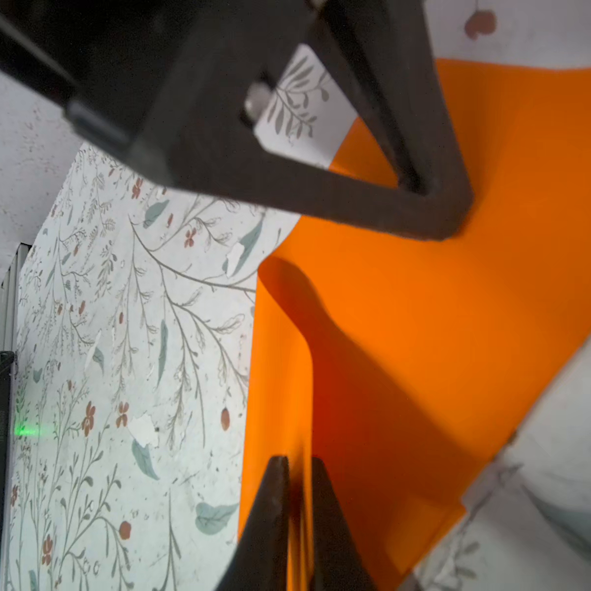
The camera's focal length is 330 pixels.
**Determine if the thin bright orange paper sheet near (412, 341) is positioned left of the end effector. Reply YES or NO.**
NO

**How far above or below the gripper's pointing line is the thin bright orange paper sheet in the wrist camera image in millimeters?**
32 mm up

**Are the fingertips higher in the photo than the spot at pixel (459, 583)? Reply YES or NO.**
YES

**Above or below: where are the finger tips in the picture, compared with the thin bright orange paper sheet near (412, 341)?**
below

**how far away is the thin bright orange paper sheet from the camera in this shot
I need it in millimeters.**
94 mm

